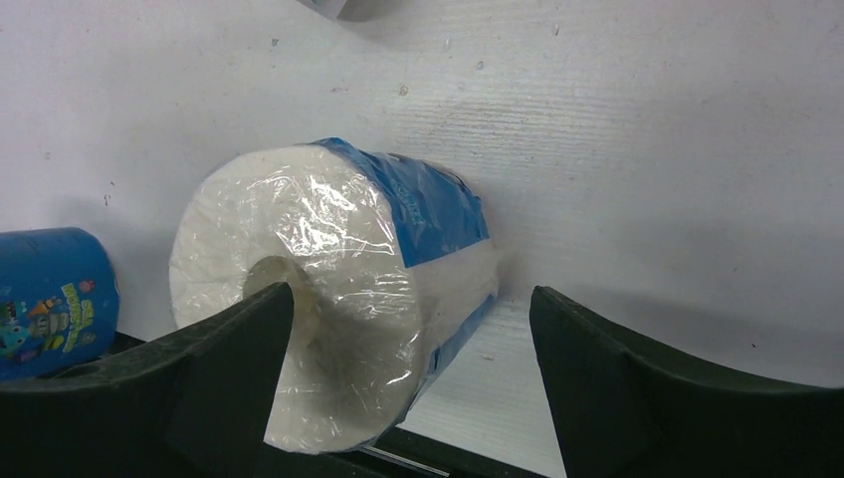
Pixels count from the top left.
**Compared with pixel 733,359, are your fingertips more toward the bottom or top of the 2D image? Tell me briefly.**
The fingertips are nearer the top of the 2D image than pixel 733,359.

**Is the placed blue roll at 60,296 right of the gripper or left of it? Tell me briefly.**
The answer is left.

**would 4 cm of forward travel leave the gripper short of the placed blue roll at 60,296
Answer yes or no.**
Yes

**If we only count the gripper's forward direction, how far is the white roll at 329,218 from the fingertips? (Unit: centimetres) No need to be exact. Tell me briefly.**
I'd say 1 cm.

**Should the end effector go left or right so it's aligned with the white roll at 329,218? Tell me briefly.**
Left.

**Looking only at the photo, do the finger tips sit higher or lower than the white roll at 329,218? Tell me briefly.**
The finger tips are lower in the photo.

